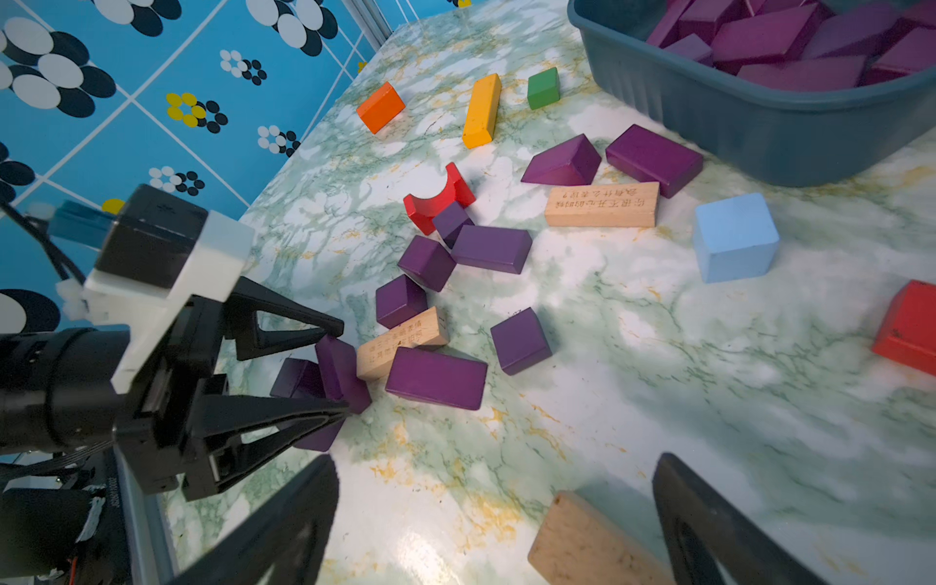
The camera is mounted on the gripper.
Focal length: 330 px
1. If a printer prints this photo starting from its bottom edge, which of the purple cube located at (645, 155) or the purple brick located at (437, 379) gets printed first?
The purple brick
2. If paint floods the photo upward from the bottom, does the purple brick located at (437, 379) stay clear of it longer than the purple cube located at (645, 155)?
No
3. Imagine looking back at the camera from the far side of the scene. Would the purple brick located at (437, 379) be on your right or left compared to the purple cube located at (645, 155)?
Right
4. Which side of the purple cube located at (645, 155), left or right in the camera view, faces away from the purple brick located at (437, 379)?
Right
